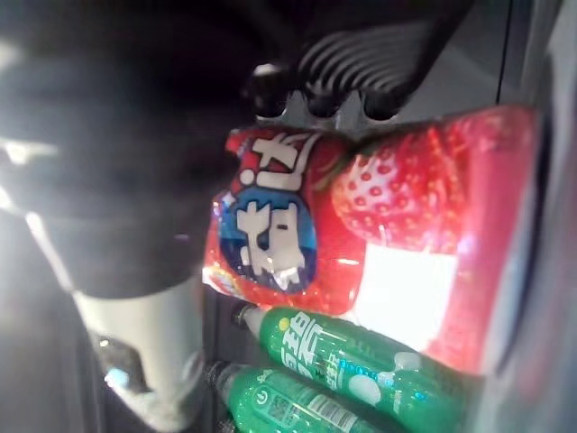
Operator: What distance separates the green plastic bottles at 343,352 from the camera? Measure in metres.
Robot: ~0.224 metres.
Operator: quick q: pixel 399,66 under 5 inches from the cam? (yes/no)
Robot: Yes.
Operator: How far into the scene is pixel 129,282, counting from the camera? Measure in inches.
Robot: ~2.5 inches.
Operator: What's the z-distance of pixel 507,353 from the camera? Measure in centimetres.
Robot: ~6.8 centimetres.
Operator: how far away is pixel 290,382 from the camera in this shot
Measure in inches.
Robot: ~9.4 inches.
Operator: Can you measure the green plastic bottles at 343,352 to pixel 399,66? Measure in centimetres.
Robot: ~21.1 centimetres.
